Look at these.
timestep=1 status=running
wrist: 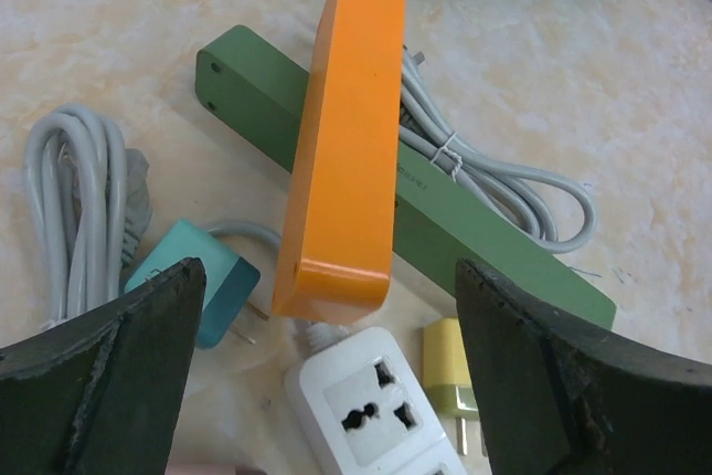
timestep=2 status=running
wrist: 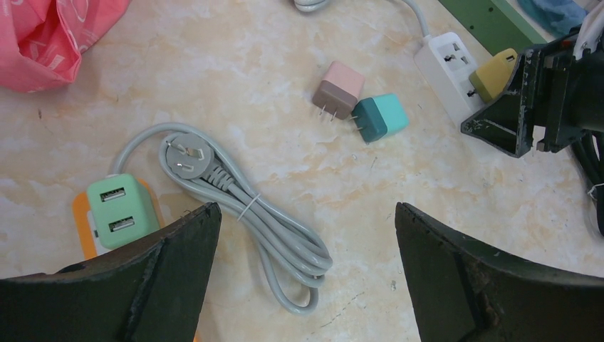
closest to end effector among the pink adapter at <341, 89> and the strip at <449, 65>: the pink adapter
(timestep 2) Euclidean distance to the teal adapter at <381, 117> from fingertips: 7 inches
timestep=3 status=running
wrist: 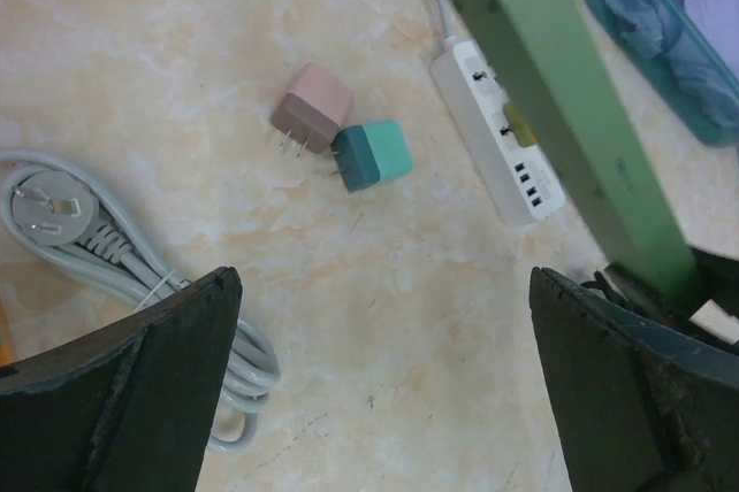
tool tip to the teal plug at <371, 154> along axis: 7 inches
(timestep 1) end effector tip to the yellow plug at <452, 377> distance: 4 inches
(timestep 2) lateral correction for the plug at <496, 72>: right
